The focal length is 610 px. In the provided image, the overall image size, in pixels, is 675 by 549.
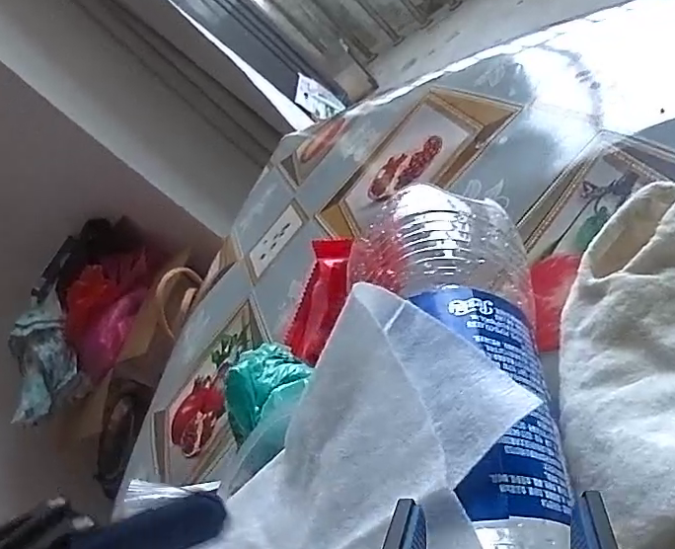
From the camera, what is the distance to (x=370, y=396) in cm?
16.4

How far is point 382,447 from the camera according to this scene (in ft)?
0.493

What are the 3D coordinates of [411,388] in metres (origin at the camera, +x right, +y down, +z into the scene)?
(0.019, 0.029, 0.153)

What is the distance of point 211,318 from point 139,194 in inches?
35.26

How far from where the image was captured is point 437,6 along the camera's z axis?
7.633 feet

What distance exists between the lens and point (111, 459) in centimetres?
136.2

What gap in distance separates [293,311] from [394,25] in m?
2.323

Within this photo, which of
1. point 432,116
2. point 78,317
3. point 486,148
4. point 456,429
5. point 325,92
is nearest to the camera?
point 456,429

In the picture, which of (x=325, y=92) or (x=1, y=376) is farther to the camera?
(x=325, y=92)

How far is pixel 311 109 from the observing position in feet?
5.438

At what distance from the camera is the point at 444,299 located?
177 mm

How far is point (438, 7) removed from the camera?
2.332 metres

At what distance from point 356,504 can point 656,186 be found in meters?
0.147

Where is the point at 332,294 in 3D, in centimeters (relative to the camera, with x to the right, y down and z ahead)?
(-0.3, 1.0, 31.1)

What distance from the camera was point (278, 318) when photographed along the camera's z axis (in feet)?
1.364

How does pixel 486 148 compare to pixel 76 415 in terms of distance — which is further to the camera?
pixel 76 415

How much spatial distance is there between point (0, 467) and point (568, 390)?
5.233ft

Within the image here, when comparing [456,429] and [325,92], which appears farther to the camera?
[325,92]

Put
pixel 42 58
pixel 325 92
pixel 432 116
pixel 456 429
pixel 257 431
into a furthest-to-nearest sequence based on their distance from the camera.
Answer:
pixel 325 92, pixel 42 58, pixel 432 116, pixel 257 431, pixel 456 429

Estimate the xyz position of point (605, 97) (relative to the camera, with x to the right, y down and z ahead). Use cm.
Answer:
(13.4, -9.8, 29.0)

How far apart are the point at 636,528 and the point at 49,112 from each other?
132.9 centimetres

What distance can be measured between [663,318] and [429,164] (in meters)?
0.237

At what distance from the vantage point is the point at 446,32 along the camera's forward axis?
214.0 cm
